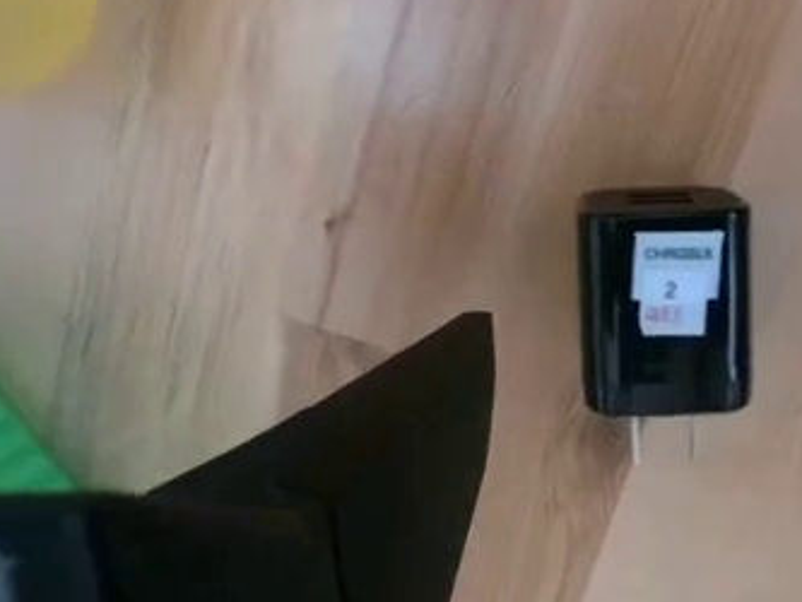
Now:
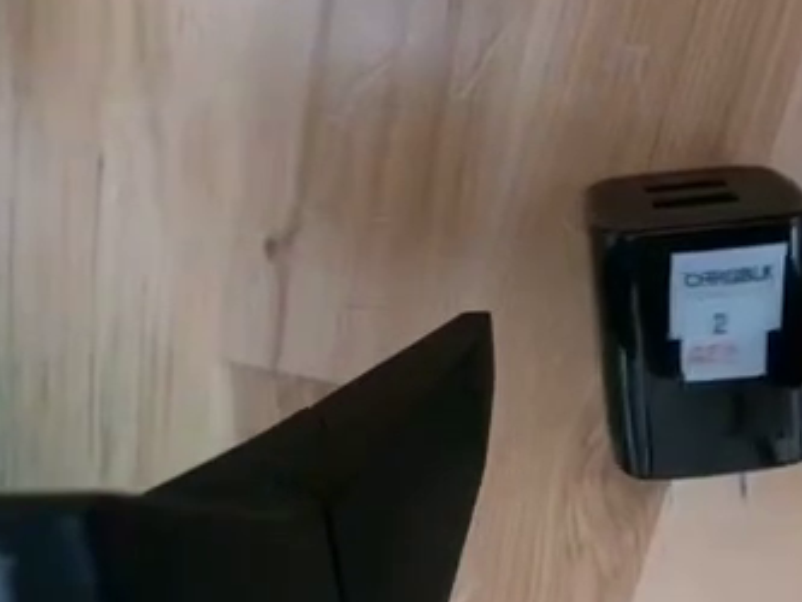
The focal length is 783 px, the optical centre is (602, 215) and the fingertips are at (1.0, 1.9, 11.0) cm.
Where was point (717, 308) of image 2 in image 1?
[668, 277]
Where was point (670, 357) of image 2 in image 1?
[631, 314]
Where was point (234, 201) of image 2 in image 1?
[306, 183]
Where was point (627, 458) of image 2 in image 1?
[595, 398]
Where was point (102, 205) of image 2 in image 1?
[203, 179]
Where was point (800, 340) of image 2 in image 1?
[734, 309]
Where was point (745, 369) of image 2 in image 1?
[688, 329]
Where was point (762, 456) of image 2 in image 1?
[703, 403]
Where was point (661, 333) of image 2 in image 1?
[626, 295]
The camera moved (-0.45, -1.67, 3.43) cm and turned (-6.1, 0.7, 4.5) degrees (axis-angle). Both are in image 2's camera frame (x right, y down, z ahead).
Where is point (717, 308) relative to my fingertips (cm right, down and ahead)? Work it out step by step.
Match in image 1: (668, 277)
Lens distortion: small
Corrected for the turn = (668, 277) rotated by (6.1, -0.7, -4.5) degrees = (660, 189)
Shift in y = 189 - 308 = -119 px
Pixels from centre = 189 - 215 = -26 px
Depth = (focal length * move down - pixels from centre * move ahead) / shift = (783 * (-1.67) - (-26) * 3.43) / (-119) = (-1307.61 - (-89.18)) / (-119) = -1218.43 / (-119) = 10.2 cm
Right of the camera = (x - centre x) * depth / focal length = (717 - 602) * 10.2 / 783 = 1.5 cm
Down from the camera = (y - centre y) * depth / focal length = (308 - 215) * 10.2 / 783 = 1.2 cm
Offset = (right, down, depth) - fingertips = (1.5, 1.2, 10.2) - (1.0, 1.9, 11.0) = (0.5, -0.7, -0.8) cm
Would closing now pinch that exact spot? yes
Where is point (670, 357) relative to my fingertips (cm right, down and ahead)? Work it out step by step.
Match in image 1: (631, 314)
Lens distortion: small
Corrected for the turn = (631, 314) rotated by (6.1, -0.7, -4.5) degrees = (626, 228)
Shift in y = 228 - 357 = -129 px
Pixels from centre = 228 - 215 = 13 px
Depth = (focal length * move down - pixels from centre * move ahead) / shift = (783 * (-1.67) - 13 * 3.43) / (-129) = (-1307.61 - 44.59) / (-129) = -1352.2 / (-129) = 10.5 cm
Right of the camera = (x - centre x) * depth / focal length = (670 - 602) * 10.5 / 783 = 0.9 cm
Down from the camera = (y - centre y) * depth / focal length = (357 - 215) * 10.5 / 783 = 1.9 cm
Offset = (right, down, depth) - fingertips = (0.9, 1.9, 10.5) - (1.0, 1.9, 11.0) = (-0.1, 0.0, -0.5) cm
Would closing now pinch that exact spot? yes
